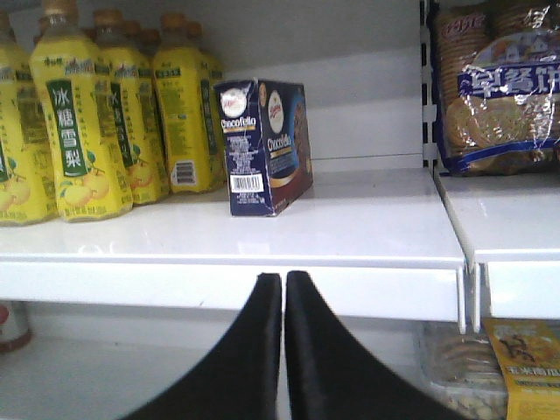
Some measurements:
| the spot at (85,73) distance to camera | 0.398 m |
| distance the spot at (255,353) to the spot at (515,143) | 0.438 m |
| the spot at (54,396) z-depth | 0.654 m |
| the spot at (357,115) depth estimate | 0.576 m |
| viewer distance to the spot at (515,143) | 0.433 m |
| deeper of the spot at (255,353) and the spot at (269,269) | the spot at (269,269) |
